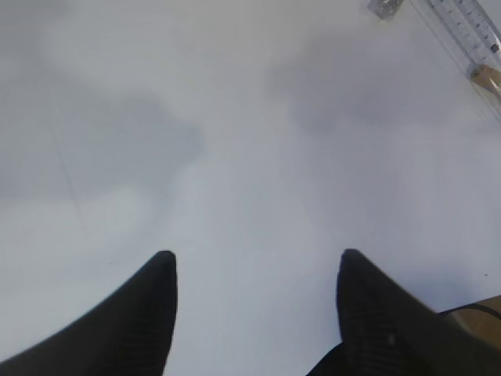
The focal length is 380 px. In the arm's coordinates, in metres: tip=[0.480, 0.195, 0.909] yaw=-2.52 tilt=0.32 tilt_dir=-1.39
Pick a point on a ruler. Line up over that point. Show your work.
Ruler: at (462, 25)
Spot straight below the gripper: (224, 204)
Offset right in the picture ~ 0.171 m
Offset up in the picture ~ 0.130 m
Picture right, in the arm's axes = (cos(yaw), sin(yaw)) = (cos(-2.52), sin(-2.52)) = (-0.813, -0.582)
Picture up, in the arm's axes = (-sin(yaw), cos(yaw)) = (0.582, -0.813)
Move = offset right * picture right + offset up * picture up = 0.171 * (-0.813, -0.582) + 0.130 * (0.582, -0.813) = (-0.063, -0.205) m
Target = tip + move = (0.480, 0.195) + (-0.063, -0.205) = (0.417, -0.010) m
Distance to move = sqrt((-0.063)**2 + (-0.205)**2) = 0.214 m
Lined up before the move (within 0.02 m)? 0.214 >= 0.02, so no
